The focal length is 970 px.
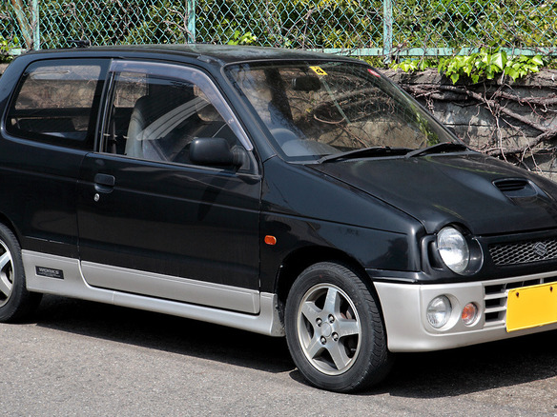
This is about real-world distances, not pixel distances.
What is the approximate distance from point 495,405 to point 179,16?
5.42 metres

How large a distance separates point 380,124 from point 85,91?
6.33ft

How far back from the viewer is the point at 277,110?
5485mm

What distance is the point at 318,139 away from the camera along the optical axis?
5.42 meters

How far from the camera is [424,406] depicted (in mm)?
4787

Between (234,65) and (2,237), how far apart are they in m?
2.11

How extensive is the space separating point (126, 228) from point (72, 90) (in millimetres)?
1158

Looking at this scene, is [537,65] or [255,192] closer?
[255,192]

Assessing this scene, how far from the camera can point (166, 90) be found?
229 inches

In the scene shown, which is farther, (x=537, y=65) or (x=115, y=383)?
(x=537, y=65)

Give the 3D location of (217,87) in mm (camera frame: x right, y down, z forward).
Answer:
(-345, -692, 5550)

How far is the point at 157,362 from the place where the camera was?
567 centimetres

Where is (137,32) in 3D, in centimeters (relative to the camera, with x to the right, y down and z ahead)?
(-135, -169, 938)

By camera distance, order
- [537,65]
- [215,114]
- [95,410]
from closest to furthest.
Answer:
[95,410]
[215,114]
[537,65]

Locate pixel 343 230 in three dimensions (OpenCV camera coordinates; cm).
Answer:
(33, 11, 484)

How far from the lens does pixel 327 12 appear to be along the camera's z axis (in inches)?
323

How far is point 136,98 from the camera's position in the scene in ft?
19.5

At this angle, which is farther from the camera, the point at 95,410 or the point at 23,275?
the point at 23,275

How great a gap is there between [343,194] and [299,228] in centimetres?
30

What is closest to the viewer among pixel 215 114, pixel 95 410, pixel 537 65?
pixel 95 410

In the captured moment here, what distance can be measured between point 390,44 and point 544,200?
292 centimetres

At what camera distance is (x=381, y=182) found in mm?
4984

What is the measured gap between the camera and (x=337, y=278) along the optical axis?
4873 mm
